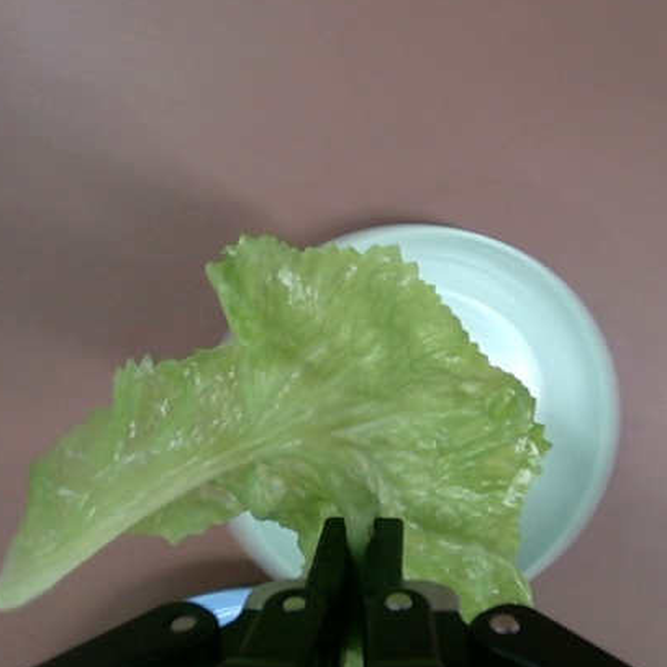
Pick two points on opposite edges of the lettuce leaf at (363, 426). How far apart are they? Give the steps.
Physical size ≈ 11.1 cm
Opposite edges: (83, 422), (542, 429)
Size in the image = √((542 - 83)² + (429 - 422)²) = 459 px
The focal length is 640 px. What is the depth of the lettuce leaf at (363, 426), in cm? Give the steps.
Depth = focal length · physical size / size in the image = 640 · 11.1 / 459 = 15.5 cm
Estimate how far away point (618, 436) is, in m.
0.354
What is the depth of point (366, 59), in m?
0.306
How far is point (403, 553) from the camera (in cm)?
14.7
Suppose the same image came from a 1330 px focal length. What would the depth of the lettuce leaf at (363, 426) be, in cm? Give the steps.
Depth = focal length · physical size / size in the image = 1330 · 11.1 / 459 = 32.2 cm
